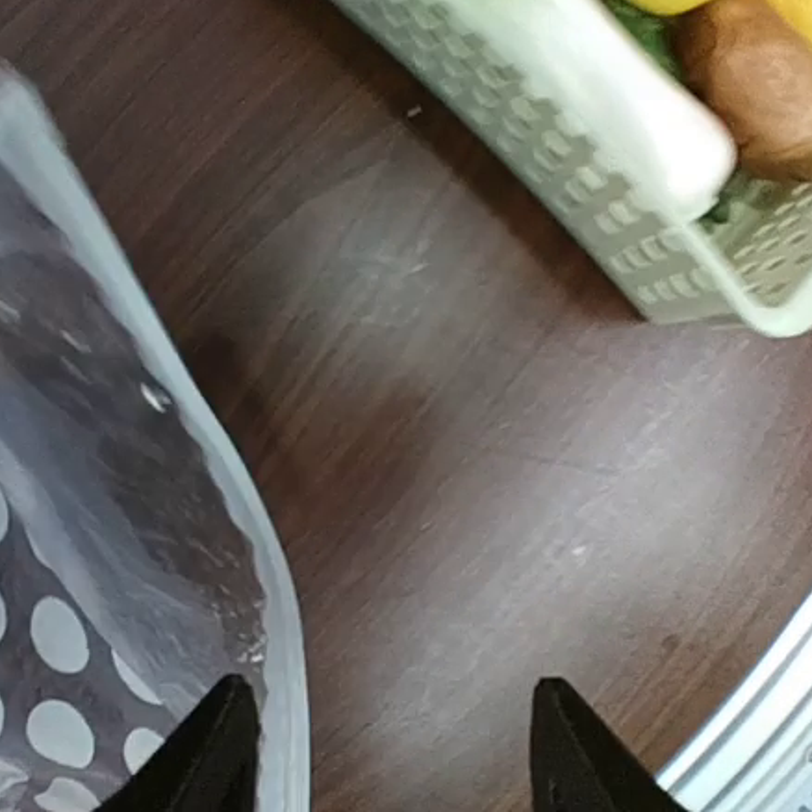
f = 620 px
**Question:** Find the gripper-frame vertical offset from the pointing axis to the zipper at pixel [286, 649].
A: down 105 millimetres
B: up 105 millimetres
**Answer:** A

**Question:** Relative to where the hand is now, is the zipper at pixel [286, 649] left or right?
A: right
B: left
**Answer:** B

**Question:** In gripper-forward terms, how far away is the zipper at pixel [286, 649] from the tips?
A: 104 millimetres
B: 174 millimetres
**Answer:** A

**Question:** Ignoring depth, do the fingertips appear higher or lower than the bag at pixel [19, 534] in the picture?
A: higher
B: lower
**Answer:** B

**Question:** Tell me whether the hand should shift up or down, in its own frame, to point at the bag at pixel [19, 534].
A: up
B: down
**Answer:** B

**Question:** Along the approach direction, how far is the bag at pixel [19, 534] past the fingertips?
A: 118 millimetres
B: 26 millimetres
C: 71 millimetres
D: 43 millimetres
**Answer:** A

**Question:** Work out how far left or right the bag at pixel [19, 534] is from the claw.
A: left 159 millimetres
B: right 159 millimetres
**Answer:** A

